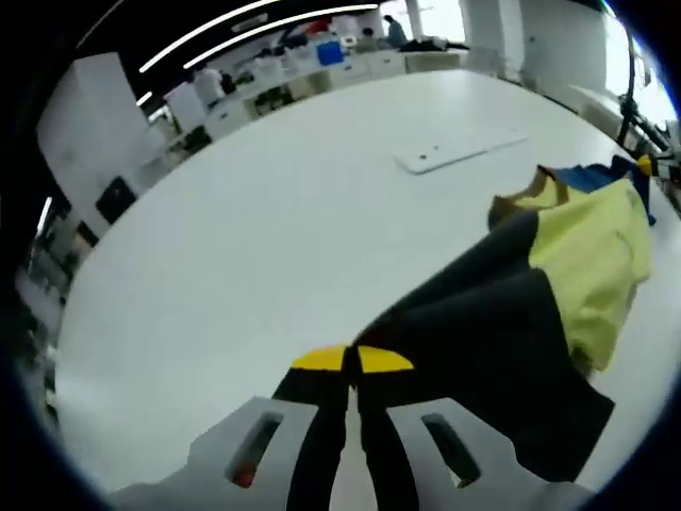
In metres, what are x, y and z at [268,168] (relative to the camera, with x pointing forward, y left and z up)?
(0.347, 0.135, 0.137)

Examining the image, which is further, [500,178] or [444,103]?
[444,103]

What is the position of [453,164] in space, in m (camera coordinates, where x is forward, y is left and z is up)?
(0.251, -0.133, 0.109)

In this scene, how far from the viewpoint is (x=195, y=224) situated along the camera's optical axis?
12.08 inches

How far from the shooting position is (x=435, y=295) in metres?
0.138

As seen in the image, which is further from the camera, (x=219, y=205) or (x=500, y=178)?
(x=219, y=205)

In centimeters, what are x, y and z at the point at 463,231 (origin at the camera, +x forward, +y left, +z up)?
(18.9, -10.5, 1.7)

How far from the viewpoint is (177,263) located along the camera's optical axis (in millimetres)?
259

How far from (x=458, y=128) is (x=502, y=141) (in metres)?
0.081

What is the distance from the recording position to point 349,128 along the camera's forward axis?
37.8cm

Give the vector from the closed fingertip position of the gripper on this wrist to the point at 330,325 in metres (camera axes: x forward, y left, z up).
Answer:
(0.041, 0.012, -0.006)

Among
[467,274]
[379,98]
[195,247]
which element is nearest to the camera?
[467,274]

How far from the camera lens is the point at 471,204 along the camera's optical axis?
8.09 inches

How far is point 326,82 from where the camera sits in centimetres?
169.0

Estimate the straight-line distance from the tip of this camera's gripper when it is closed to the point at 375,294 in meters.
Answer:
0.056

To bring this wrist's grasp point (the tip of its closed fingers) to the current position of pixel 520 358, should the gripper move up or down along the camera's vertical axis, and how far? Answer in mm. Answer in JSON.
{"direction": "down", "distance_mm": 24}

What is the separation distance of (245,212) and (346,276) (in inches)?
7.24

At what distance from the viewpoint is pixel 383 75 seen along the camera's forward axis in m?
1.652

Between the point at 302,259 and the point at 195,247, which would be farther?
the point at 195,247

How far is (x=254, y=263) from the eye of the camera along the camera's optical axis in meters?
0.222

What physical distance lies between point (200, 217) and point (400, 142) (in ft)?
1.120

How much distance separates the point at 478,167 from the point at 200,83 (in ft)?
14.144

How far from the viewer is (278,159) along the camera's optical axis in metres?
0.361

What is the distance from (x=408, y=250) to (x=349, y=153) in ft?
0.638

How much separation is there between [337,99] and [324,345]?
24.77 inches

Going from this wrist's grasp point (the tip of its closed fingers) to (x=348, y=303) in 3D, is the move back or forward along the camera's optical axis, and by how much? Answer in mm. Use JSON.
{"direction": "forward", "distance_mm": 49}

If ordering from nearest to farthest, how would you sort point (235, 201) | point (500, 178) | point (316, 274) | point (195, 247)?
1. point (316, 274)
2. point (500, 178)
3. point (195, 247)
4. point (235, 201)
